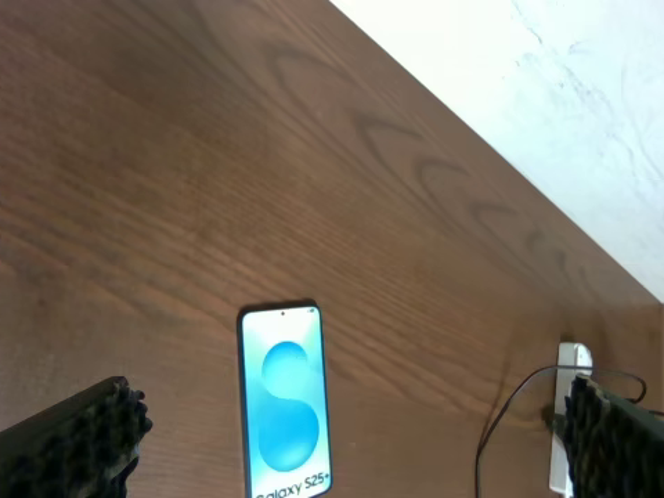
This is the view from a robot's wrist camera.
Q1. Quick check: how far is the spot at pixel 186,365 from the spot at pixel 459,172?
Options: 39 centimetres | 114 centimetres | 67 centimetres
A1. 39 centimetres

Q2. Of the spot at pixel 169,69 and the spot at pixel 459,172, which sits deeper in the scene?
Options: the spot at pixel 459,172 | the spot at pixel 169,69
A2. the spot at pixel 459,172

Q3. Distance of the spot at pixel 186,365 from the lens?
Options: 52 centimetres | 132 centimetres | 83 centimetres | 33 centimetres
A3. 33 centimetres

